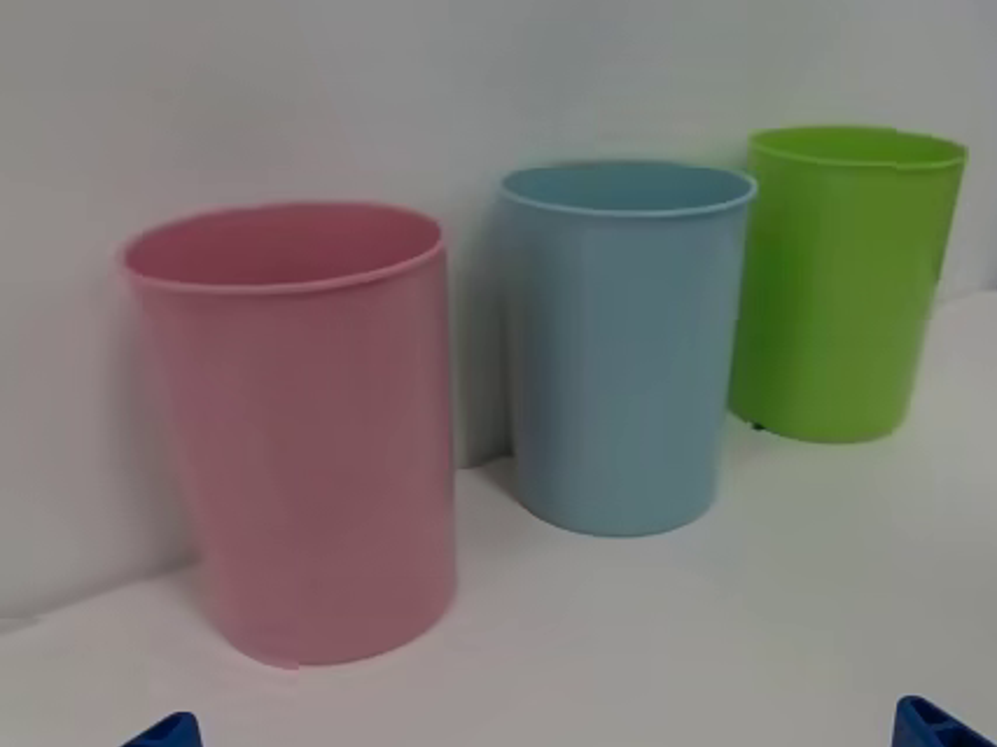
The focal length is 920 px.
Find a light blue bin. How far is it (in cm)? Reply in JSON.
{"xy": [619, 316], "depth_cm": 55.3}
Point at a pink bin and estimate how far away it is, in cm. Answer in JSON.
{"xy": [309, 409], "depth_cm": 44.4}
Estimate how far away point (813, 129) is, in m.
0.761
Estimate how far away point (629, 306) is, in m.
0.550
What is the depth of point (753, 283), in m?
0.734
